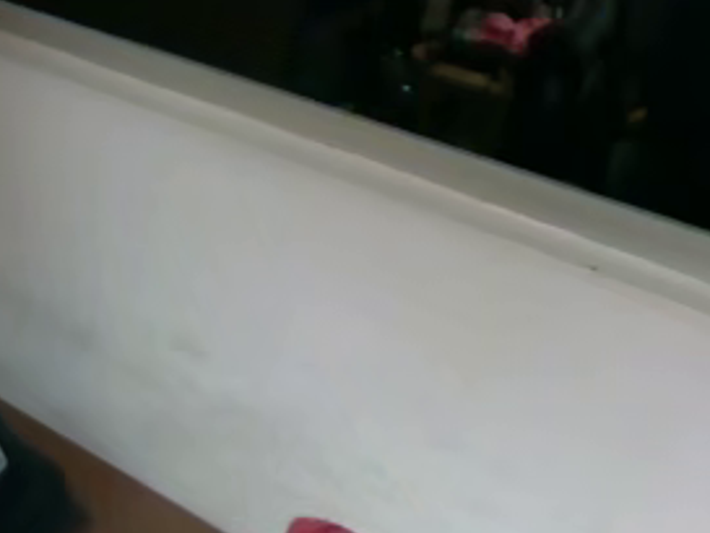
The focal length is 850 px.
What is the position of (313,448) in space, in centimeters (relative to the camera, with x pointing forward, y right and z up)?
(66.9, -3.4, -14.6)

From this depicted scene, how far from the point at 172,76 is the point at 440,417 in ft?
1.06

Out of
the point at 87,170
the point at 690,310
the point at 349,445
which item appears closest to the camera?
the point at 690,310

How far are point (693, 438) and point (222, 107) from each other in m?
0.38

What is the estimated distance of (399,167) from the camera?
561mm

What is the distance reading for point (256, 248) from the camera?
2.084 ft

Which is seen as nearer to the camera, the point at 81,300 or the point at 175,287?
the point at 175,287

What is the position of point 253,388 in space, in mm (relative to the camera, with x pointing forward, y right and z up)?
(682, -84, -100)

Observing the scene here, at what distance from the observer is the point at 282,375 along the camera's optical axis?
26.07 inches

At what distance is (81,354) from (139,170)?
20.9cm

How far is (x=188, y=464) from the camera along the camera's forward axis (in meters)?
0.75

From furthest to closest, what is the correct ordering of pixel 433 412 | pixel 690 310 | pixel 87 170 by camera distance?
pixel 87 170, pixel 433 412, pixel 690 310

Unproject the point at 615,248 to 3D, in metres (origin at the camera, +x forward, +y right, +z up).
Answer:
(0.510, 0.153, 0.010)

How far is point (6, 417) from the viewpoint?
0.84 metres

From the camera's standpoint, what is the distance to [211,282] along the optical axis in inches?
26.35

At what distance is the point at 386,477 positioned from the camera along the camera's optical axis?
0.64 metres

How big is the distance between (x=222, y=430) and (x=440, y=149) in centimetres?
31.1

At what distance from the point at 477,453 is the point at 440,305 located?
11.1 centimetres

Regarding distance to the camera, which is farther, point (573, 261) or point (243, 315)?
point (243, 315)

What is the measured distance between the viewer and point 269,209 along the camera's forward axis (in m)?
0.62

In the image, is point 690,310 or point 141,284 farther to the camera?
point 141,284

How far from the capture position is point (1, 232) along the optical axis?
0.78 m

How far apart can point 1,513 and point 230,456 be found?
0.19 meters
